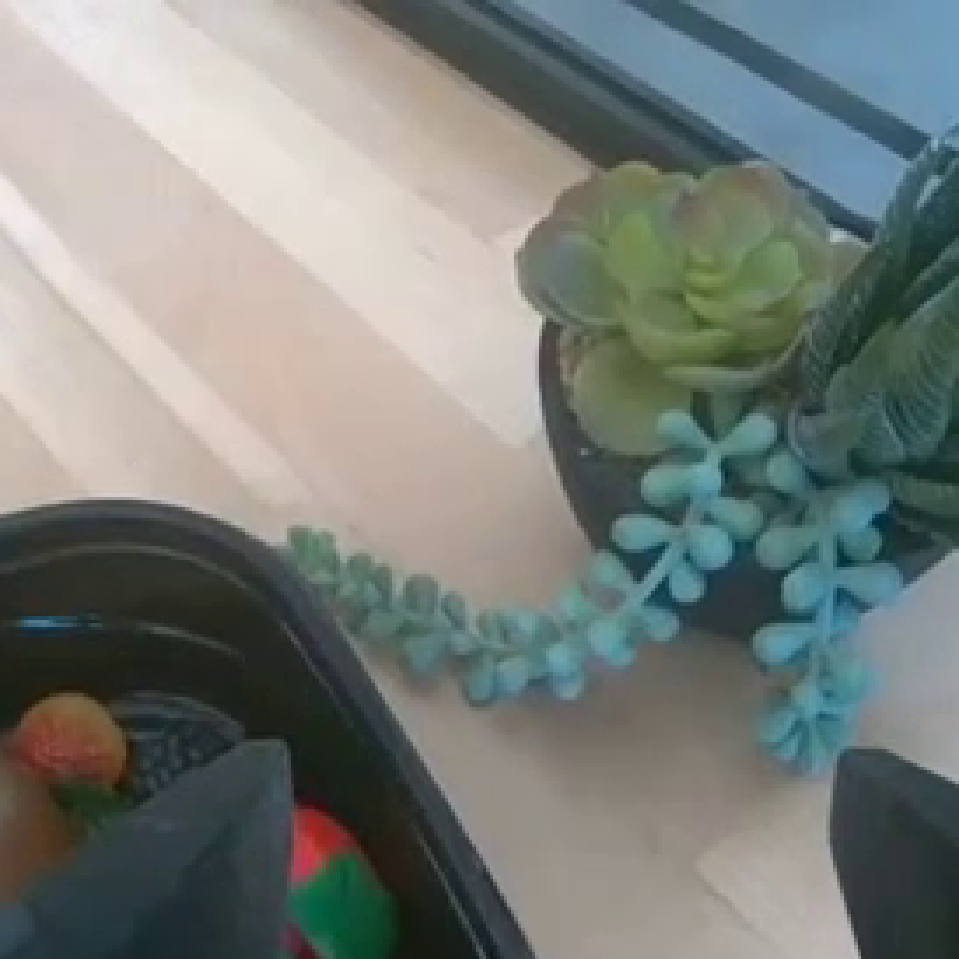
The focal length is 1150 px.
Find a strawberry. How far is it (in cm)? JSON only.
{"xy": [68, 740], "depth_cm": 22.7}
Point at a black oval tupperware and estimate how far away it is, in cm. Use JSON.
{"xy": [92, 596], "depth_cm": 23.5}
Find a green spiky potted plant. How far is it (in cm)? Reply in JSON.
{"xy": [824, 390], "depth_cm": 20.2}
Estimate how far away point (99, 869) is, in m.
0.078
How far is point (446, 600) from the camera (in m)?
0.258
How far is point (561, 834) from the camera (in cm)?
24.1
